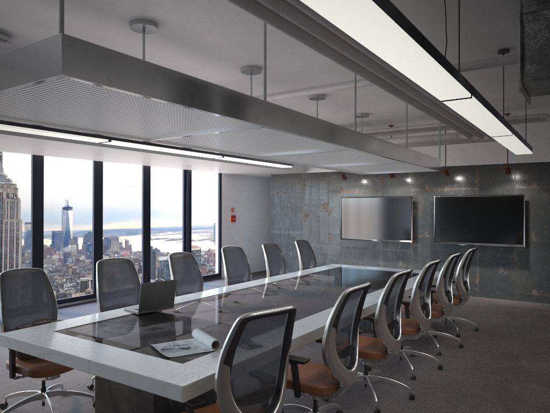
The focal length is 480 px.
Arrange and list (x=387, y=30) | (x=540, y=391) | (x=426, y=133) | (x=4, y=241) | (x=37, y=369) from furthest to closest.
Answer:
(x=426, y=133)
(x=4, y=241)
(x=540, y=391)
(x=37, y=369)
(x=387, y=30)

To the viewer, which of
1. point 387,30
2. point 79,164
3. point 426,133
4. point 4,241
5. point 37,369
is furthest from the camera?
point 426,133

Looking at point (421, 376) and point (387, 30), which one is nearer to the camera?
point (387, 30)

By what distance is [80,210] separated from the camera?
27.9ft

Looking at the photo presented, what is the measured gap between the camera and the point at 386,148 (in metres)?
5.61

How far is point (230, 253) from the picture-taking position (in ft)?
21.5

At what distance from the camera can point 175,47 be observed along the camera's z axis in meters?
4.93

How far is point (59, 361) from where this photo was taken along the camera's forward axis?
3121 mm

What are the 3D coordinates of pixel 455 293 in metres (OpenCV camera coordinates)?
(3.55, 1.71, 9.38)

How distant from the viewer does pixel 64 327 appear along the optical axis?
12.3 feet

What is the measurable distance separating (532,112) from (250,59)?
548 centimetres

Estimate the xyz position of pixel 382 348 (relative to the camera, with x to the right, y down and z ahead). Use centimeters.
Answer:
(95, 126, 421)

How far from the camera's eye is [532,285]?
8.63m

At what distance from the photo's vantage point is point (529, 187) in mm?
8672

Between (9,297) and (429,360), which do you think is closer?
(9,297)

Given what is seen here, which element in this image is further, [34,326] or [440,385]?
[440,385]

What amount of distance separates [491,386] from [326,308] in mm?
1735

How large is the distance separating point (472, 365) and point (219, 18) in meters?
4.36

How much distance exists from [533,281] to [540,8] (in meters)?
6.32

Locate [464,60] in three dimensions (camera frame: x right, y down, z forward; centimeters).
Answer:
(212, -164, 534)

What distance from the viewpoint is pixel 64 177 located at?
8.24 m

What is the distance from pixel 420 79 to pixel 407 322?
3145 mm

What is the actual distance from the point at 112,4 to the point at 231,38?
1.19 m
